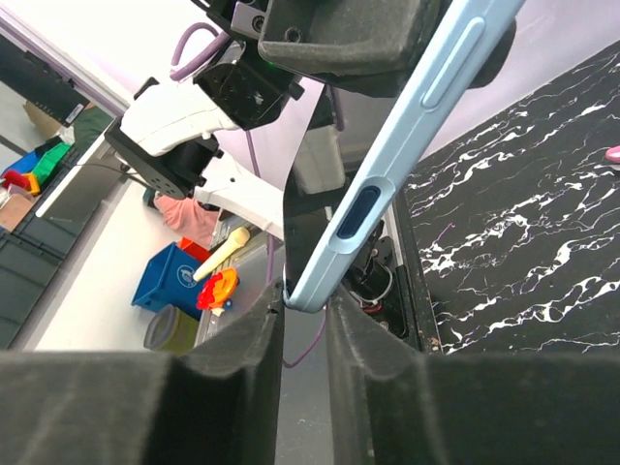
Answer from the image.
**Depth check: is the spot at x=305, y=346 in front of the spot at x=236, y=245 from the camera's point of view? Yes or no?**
yes

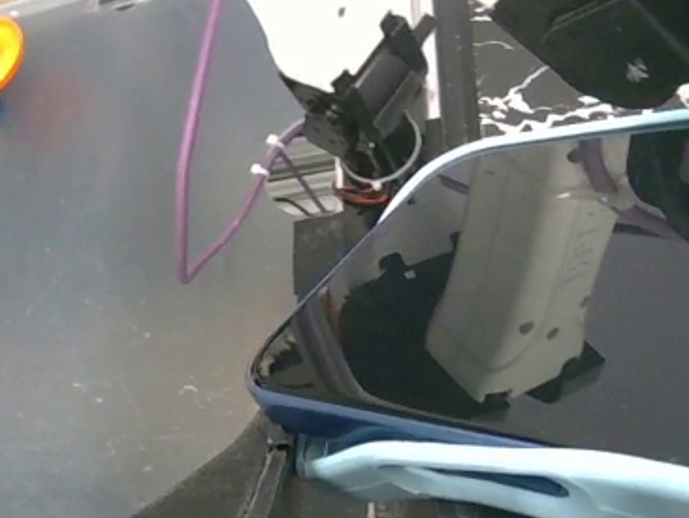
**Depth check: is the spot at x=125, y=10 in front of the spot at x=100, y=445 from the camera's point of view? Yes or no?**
no

